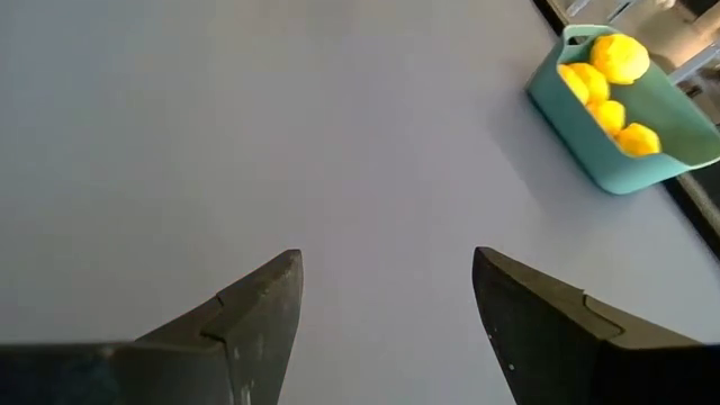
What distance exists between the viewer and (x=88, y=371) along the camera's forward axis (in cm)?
3.5

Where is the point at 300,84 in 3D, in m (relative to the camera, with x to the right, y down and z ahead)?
(-0.056, -0.110, 0.336)

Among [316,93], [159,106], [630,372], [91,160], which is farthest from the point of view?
[316,93]

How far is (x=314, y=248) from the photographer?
26.4 centimetres

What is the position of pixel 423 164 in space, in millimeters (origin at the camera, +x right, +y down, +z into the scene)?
(57, -36, 337)

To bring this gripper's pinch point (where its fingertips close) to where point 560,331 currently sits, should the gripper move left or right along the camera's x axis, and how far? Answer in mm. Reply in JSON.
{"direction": "right", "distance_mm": 29}

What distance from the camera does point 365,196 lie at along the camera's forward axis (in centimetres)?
30.0

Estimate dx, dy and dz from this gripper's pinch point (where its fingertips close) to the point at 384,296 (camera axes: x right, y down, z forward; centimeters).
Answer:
(0.6, 4.9, 15.4)

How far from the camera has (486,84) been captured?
1.412 ft

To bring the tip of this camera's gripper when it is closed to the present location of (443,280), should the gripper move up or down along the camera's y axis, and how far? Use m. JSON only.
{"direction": "down", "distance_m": 0.042}

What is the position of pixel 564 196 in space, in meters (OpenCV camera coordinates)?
(0.213, -0.008, 0.380)

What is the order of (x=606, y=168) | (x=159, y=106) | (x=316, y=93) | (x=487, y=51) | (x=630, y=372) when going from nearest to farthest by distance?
(x=630, y=372) < (x=159, y=106) < (x=316, y=93) < (x=606, y=168) < (x=487, y=51)

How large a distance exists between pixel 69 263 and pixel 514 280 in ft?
0.797

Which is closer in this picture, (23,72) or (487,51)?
(23,72)

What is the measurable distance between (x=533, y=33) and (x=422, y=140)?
32.7 centimetres

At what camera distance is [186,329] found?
0.061 m

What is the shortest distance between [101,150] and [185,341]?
0.825 feet

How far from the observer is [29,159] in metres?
0.231

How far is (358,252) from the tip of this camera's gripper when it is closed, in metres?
0.166

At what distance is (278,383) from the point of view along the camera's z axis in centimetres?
8.2

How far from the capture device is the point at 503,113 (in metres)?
0.415

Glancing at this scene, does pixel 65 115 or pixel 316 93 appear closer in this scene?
pixel 65 115

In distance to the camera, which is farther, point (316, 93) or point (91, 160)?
point (316, 93)

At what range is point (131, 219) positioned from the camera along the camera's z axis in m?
0.233

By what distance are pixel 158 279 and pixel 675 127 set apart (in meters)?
0.592

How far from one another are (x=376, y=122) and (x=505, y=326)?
274mm

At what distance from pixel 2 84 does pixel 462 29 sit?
46.4 cm
